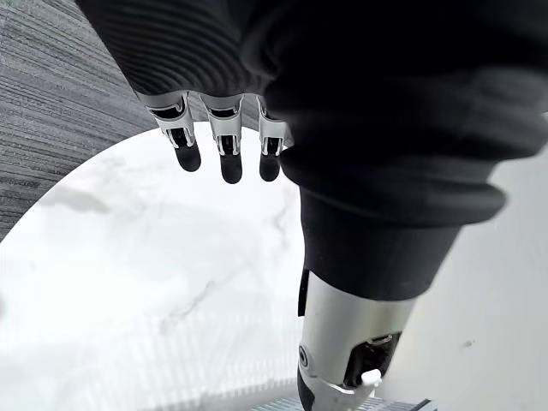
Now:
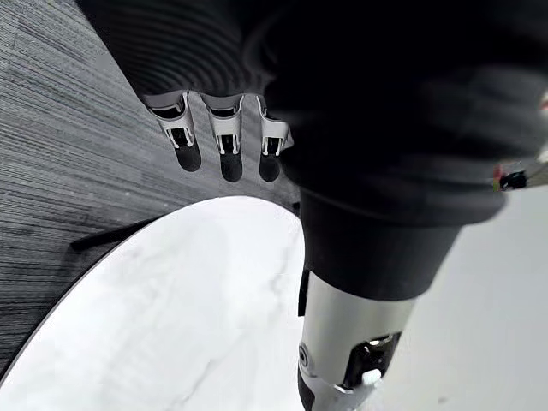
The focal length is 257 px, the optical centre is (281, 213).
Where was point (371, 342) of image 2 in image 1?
on the gripper
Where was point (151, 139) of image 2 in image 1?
hidden
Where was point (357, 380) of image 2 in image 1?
on the gripper
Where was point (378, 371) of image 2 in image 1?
on the gripper
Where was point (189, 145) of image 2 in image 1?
on the gripper
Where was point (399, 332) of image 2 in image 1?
on the gripper
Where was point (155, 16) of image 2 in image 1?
on the gripper
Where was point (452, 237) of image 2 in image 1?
on the gripper
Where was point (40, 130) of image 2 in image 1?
[40, 85]
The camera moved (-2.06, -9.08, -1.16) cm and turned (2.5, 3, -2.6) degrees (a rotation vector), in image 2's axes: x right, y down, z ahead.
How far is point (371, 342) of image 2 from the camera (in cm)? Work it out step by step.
Same point in image 1: it moves with the camera, so can't triangulate
Depth ≈ 7.8 cm
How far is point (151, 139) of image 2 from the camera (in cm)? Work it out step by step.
Same point in image 1: hidden, so can't triangulate
Depth ≈ 67.6 cm
